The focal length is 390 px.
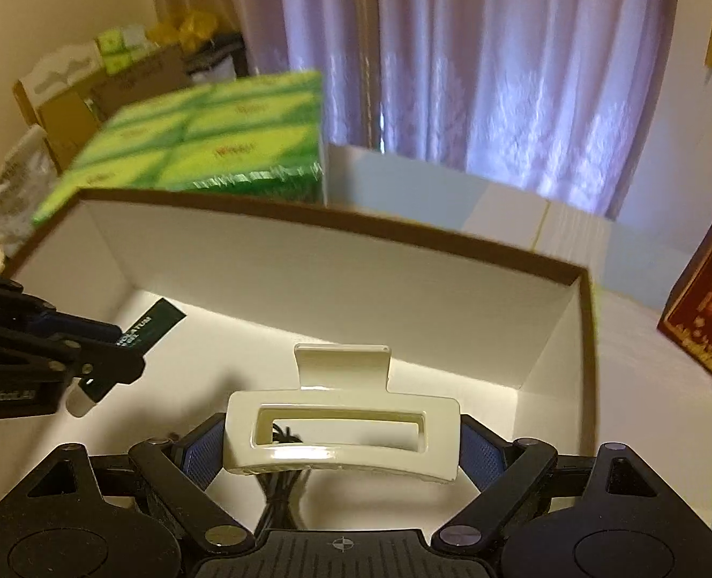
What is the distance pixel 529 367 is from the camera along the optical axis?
224mm

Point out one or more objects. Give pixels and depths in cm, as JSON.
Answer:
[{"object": "pale checked tablecloth", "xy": [558, 222], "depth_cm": 37.1}]

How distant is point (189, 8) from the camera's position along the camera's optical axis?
124.6 centimetres

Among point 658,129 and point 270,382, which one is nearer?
point 270,382

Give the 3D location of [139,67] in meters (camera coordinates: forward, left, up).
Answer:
(0.845, 0.570, 0.614)

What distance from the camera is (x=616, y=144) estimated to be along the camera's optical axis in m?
0.98

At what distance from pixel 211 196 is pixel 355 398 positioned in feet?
0.49

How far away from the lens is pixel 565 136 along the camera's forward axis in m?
1.06

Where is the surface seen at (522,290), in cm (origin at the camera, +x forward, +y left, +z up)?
(18.5, -8.1, 0.1)

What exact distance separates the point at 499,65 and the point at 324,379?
48.56 inches

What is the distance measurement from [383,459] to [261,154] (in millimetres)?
245

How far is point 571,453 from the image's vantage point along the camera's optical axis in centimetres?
12.0

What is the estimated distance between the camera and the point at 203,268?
262 mm

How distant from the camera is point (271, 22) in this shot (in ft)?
3.82

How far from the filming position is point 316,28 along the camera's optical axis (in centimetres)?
110.9

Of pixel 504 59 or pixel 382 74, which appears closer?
pixel 504 59

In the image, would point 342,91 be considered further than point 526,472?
Yes

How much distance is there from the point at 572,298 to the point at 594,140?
1155mm
